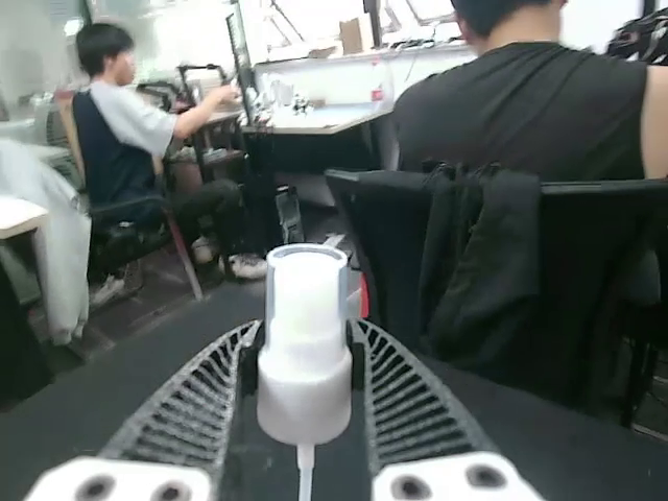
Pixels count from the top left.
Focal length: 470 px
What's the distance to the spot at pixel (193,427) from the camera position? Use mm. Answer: 88 mm
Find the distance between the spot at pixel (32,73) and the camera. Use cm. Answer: 233.8 cm
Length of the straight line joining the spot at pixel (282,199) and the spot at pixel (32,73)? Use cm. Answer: 141.9 cm
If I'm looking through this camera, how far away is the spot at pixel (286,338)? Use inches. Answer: 4.6 in
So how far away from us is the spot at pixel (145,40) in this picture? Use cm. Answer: 263.3 cm
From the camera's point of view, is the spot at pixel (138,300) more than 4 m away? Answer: no
